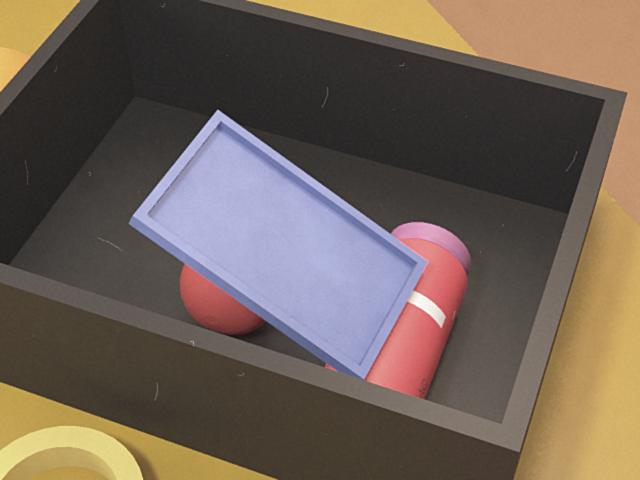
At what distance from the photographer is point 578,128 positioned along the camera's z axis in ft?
2.522

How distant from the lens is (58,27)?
31.16 inches

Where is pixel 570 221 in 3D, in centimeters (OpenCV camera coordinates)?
(15.3, -1.1, 66.8)

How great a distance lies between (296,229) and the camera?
0.680 meters

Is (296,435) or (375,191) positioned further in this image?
(375,191)

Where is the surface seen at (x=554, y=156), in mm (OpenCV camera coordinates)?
(171, -61, 795)

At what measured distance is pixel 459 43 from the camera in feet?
3.184

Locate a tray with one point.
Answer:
[282, 245]

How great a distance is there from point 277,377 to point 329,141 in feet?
1.034

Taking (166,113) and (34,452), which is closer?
(34,452)

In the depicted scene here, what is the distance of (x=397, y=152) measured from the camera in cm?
85.1

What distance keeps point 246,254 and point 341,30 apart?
0.711 ft

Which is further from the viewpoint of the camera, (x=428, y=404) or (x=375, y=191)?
(x=375, y=191)

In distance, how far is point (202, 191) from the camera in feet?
2.184

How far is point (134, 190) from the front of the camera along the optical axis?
2.775ft

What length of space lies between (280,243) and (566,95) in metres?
0.234

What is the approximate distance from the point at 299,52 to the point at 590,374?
314 mm

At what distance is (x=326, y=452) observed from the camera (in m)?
0.637
